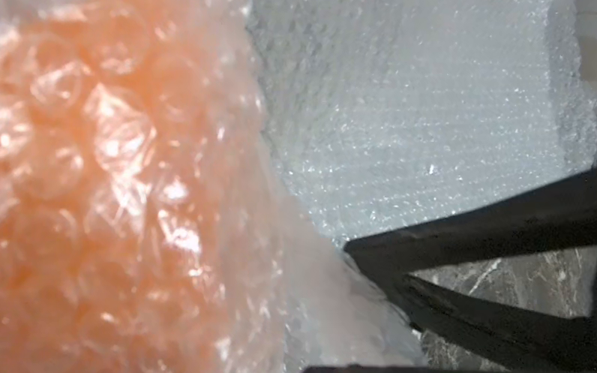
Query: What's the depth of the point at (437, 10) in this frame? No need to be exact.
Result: Roughly 35 cm from the viewpoint.
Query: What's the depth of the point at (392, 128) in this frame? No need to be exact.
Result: Roughly 31 cm from the viewpoint.
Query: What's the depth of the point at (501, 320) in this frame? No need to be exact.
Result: Roughly 15 cm from the viewpoint.
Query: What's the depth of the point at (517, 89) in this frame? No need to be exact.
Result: Roughly 42 cm from the viewpoint.
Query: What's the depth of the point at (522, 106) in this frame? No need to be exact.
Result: Roughly 42 cm from the viewpoint.
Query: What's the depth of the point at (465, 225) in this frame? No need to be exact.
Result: Roughly 14 cm from the viewpoint.
